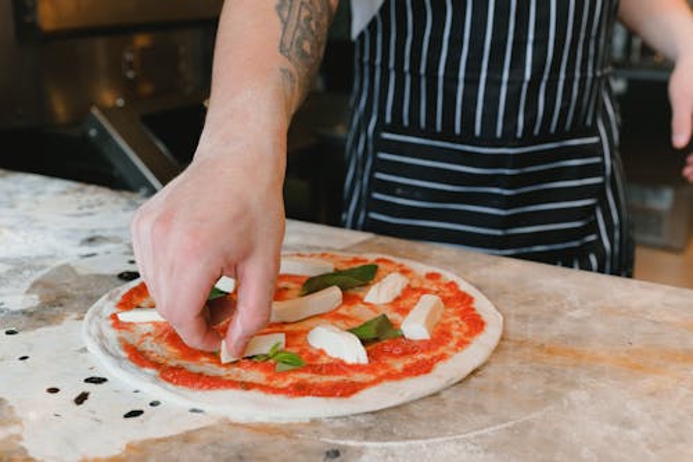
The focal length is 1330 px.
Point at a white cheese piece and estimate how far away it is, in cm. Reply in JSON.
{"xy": [306, 305], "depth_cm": 101.1}
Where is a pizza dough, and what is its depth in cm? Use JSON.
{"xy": [287, 404], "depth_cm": 87.2}
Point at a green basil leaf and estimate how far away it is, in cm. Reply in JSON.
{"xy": [341, 279], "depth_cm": 106.2}
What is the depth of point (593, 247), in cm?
131.4
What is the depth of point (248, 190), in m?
0.83
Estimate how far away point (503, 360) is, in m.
0.96
